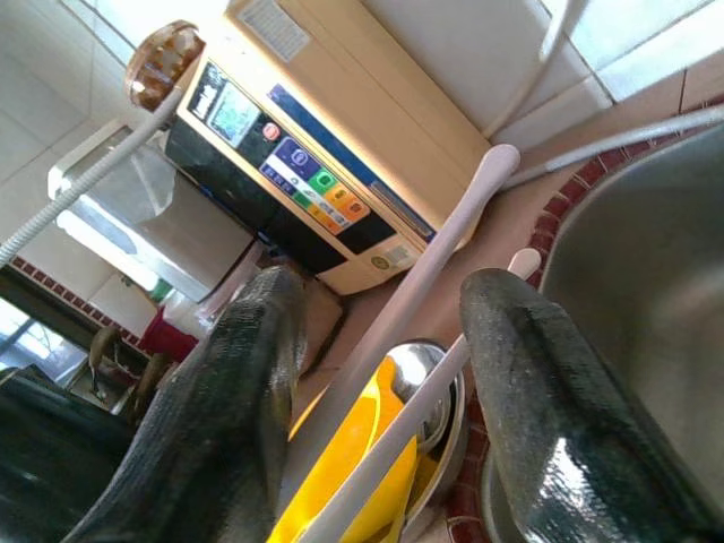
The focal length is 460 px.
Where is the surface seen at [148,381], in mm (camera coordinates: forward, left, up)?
(615, 291, -165)

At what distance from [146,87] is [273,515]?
54.2cm

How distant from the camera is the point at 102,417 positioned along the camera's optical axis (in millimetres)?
475

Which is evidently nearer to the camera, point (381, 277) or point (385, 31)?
point (385, 31)

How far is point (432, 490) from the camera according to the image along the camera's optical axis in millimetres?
238

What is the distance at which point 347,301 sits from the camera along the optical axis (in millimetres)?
579

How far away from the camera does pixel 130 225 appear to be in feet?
1.664

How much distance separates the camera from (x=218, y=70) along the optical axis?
370 millimetres

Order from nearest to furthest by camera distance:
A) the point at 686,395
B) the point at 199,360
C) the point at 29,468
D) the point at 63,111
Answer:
the point at 199,360 → the point at 686,395 → the point at 29,468 → the point at 63,111

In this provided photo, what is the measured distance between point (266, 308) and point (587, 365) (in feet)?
0.168

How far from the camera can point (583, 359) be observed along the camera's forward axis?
65mm

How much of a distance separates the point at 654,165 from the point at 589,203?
51mm

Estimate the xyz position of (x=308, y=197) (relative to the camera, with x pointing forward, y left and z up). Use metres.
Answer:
(0.440, 0.050, 0.064)

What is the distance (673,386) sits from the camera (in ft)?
1.164

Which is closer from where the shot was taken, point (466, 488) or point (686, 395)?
point (466, 488)

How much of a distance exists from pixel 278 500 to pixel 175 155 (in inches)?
20.08

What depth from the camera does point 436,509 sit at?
251mm

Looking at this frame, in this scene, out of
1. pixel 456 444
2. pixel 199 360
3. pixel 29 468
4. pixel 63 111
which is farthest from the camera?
pixel 63 111

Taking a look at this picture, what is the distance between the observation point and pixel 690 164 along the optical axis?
31.8 cm

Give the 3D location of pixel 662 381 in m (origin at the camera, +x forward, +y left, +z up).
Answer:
(0.360, -0.248, -0.097)

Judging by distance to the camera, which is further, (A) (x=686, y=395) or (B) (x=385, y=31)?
(B) (x=385, y=31)

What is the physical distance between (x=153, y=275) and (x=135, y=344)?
318 millimetres

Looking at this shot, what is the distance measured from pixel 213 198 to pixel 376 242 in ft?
0.748
